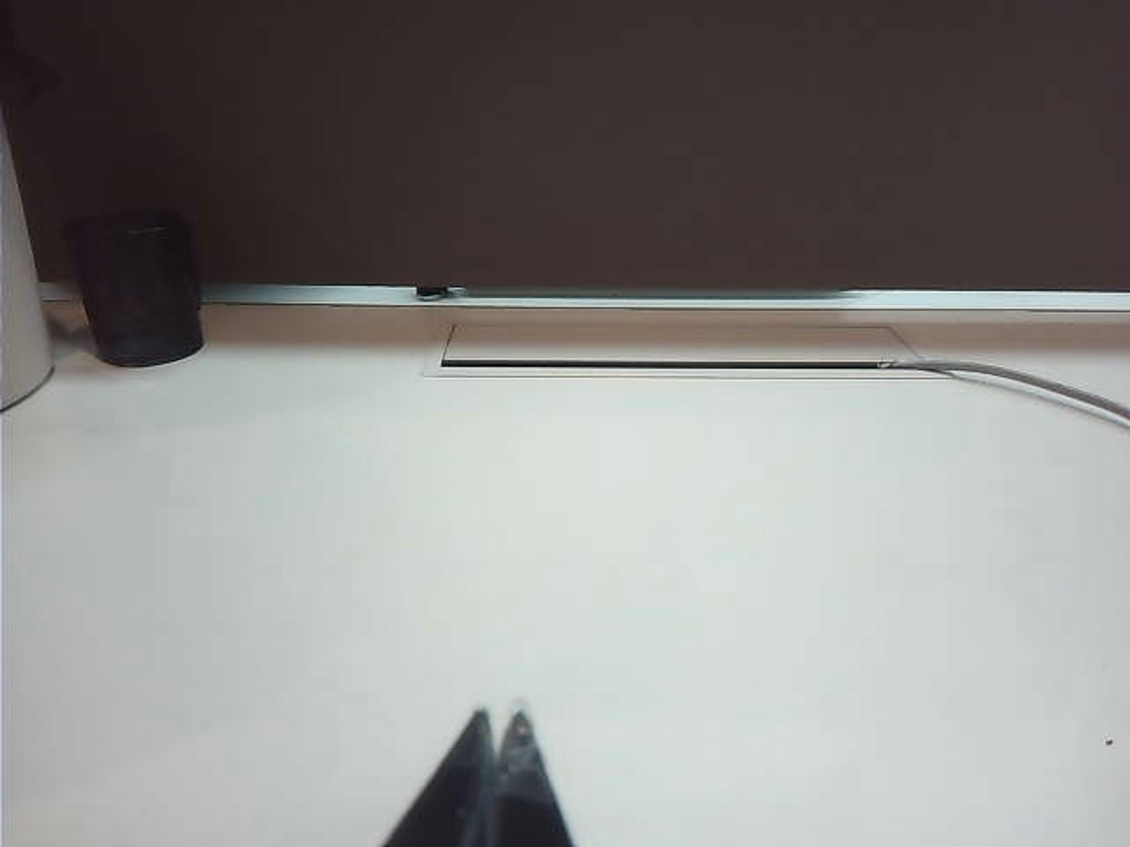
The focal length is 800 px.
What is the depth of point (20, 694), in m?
0.32
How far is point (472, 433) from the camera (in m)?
0.52
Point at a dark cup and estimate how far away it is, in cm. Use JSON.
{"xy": [135, 265], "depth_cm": 56.8}
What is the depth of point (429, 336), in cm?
66.5
